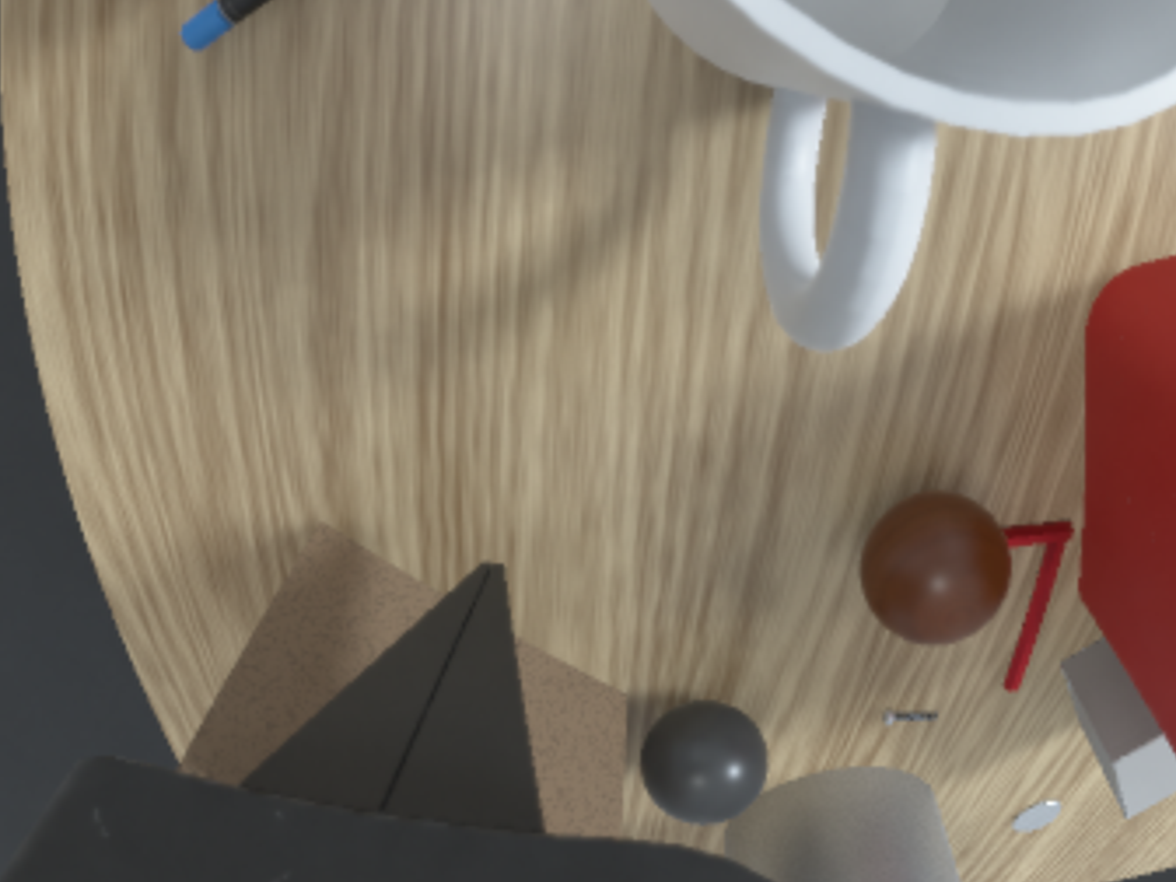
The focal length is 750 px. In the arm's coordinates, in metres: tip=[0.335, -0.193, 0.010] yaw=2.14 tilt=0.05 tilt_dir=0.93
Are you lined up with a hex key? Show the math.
Hex key: at (1041, 586)
Spot straight below the gripper: (519, 490)
Offset right in the image ≈ 0.154 m
Offset up in the image ≈ -0.031 m
Image right, in the arm's axes = (cos(yaw), sin(yaw)) = (cos(2.14), sin(2.14)) = (-0.539, 0.842)
Image up, in the arm's axes = (-sin(yaw), cos(yaw)) = (-0.842, -0.539)
Move = offset right · image right + offset up · image up = 0.154 · (-0.539, 0.842) + (-0.031) · (-0.842, -0.539) = (-0.057, 0.146) m
Goal = tip + move = (0.335, -0.193) + (-0.057, 0.146) = (0.278, -0.047) m
Length of the move = √((-0.057)² + 0.146²) = 0.157 m
Lined up (within 0.02 m)? 0.157 ≥ 0.02, so no
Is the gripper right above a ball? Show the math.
Ball: at (705, 761)
Spot straight below the gripper: (519, 490)
Offset right in the image ≈ 0.052 m
Offset up in the image ≈ -0.070 m
Image right, in the arm's axes = (cos(yaw), sin(yaw)) = (cos(2.14), sin(2.14)) = (-0.539, 0.842)
Image up, in the arm's axes = (-sin(yaw), cos(yaw)) = (-0.842, -0.539)
Move = offset right · image right + offset up · image up = 0.052 · (-0.539, 0.842) + (-0.070) · (-0.842, -0.539) = (0.031, 0.082) m
Goal = tip + move = (0.335, -0.193) + (0.031, 0.082) = (0.366, -0.111) m
Length of the move = √(0.031² + 0.082²) = 0.088 m
Lined up (within 0.02 m)? 0.088 ≥ 0.02, so no
